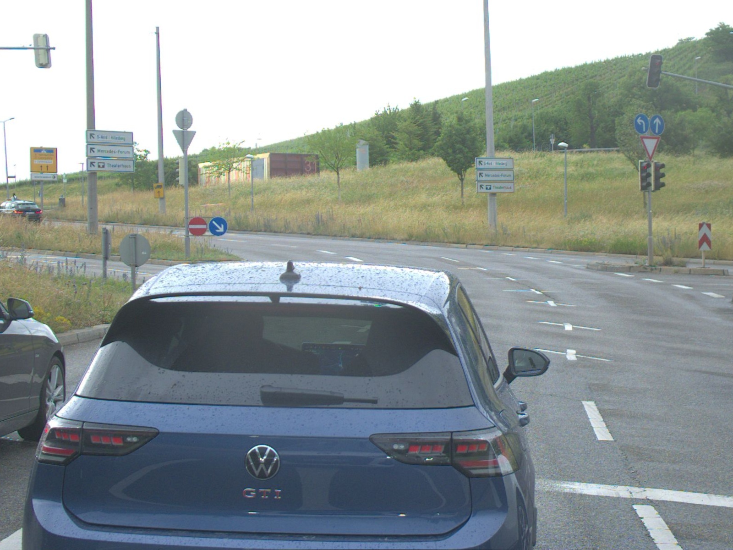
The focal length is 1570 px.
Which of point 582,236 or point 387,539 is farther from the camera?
point 582,236

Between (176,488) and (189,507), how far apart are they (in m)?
0.07

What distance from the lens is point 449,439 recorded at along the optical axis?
4.79m

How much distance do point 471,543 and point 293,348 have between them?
84 cm

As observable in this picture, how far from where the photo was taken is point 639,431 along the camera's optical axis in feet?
43.4

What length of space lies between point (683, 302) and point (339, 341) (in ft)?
86.2

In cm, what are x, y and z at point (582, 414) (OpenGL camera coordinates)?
(199, -127, -1444)

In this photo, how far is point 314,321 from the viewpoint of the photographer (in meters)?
5.08

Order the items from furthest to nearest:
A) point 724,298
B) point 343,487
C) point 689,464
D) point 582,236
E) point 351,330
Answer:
point 582,236 > point 724,298 > point 689,464 > point 351,330 > point 343,487

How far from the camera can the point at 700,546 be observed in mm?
8136

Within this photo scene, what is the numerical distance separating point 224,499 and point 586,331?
65.9 ft

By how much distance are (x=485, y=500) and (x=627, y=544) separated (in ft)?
12.1

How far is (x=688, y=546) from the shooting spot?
8.23 metres

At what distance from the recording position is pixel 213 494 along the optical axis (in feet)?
15.7

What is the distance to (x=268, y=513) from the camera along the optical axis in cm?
478

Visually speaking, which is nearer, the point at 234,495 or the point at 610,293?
the point at 234,495

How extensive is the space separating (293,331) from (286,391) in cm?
23

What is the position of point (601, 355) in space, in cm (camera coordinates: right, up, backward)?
(309, -105, -2065)

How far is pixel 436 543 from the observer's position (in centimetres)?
481

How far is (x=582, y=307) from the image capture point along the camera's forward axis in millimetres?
30055

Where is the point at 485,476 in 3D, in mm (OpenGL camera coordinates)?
(369, -618, -4846)

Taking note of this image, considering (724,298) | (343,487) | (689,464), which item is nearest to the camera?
(343,487)

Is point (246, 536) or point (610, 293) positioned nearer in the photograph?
point (246, 536)
